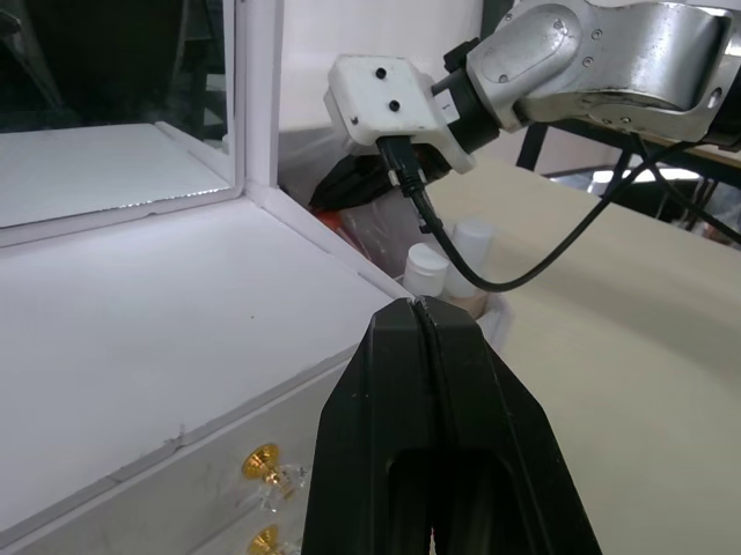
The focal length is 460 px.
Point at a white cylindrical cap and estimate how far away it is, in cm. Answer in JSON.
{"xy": [425, 271], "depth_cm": 23.4}
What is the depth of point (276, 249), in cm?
21.5
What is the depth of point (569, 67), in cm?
22.6
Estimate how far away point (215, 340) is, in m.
0.16
